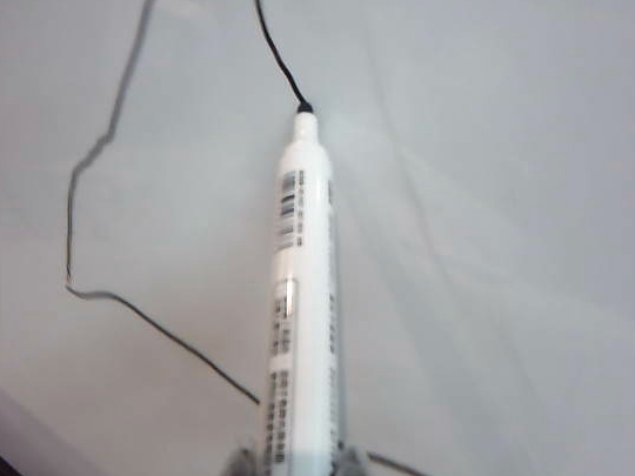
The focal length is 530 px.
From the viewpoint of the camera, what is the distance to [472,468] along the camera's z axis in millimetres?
168

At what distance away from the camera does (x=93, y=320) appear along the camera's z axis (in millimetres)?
263

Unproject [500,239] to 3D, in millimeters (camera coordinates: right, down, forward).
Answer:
(52, 0, 151)

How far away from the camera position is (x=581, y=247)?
0.457 ft

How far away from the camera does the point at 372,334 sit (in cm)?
17.7

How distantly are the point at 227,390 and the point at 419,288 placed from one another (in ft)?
0.33

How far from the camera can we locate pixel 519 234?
14.8 centimetres

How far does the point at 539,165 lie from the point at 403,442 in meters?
0.10

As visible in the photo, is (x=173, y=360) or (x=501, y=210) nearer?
(x=501, y=210)

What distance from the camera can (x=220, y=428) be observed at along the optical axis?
0.746ft

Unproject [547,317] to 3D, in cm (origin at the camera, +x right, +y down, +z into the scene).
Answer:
(6.4, 2.2, 14.6)

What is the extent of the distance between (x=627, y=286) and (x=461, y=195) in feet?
0.16

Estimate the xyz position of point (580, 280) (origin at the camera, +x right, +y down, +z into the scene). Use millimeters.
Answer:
(71, 11, 141)

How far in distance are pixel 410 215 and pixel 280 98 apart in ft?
0.21

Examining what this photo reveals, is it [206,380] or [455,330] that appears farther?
[206,380]

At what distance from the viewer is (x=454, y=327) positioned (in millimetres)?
161

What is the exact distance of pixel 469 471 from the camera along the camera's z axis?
0.17m

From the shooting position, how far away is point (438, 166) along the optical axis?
0.16 metres

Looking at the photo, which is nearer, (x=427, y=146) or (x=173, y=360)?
(x=427, y=146)

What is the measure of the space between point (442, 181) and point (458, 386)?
0.06 meters

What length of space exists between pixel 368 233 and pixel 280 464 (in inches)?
3.74
